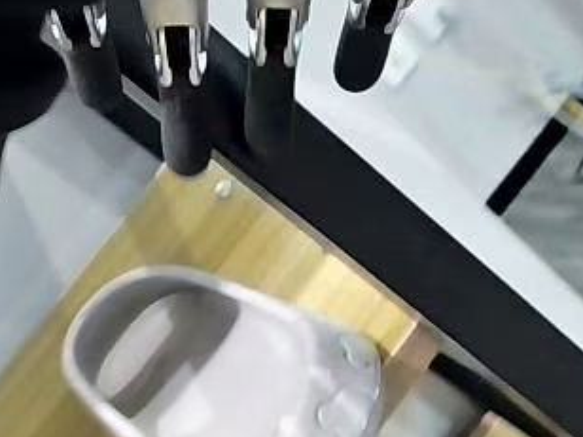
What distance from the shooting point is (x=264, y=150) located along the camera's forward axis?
0.553 ft

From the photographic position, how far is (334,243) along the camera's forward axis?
0.196 m

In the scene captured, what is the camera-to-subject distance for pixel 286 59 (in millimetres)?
147

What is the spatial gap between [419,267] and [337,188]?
4.6 centimetres

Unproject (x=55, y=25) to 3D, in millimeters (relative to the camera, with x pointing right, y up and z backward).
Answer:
(-55, 45, -133)

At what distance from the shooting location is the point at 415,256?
21.1cm

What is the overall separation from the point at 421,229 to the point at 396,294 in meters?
0.024

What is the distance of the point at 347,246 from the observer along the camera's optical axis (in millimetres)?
197

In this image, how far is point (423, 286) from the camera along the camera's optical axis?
21.4 centimetres

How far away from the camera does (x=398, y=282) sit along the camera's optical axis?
0.209 metres

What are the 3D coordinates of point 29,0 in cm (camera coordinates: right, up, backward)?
(-2.4, 2.0, -5.3)

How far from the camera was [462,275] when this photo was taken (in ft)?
0.731

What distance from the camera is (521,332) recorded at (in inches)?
9.51

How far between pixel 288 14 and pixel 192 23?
2.2cm

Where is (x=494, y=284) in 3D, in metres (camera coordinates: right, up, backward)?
(0.075, -0.025, -0.232)
